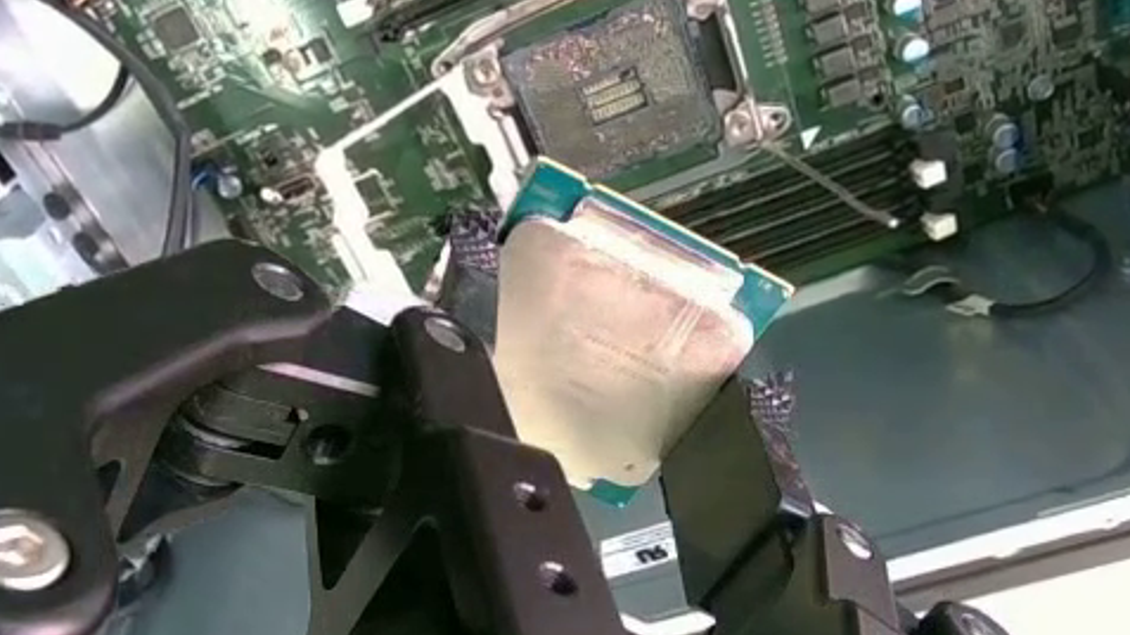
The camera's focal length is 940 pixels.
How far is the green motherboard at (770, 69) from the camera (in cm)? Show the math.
Actual size ≈ 30.4 cm
Edge pixels: (159, 69), (1109, 69)
Size in pixels = 1109 - 159 = 950 px
Depth = focal length · actual size / size in pixels = 940 · 30.4 / 950 = 30.1 cm
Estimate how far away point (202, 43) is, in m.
0.300
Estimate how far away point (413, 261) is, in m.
0.342
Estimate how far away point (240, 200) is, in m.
0.330
